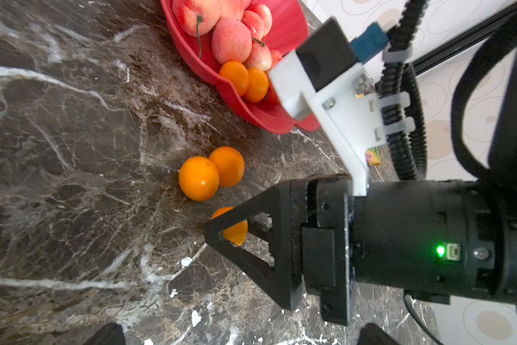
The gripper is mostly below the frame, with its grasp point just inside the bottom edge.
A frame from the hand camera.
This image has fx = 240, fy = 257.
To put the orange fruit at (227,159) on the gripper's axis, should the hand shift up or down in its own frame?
Go up.

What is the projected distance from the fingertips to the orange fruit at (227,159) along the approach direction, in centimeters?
13.6 centimeters or so.

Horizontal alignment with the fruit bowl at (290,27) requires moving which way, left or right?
For the fruit bowl at (290,27), it's right.

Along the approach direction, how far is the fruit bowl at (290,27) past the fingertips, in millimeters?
About 337 millimeters.

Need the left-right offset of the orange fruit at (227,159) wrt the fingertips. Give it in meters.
0.010 meters left, roughly.

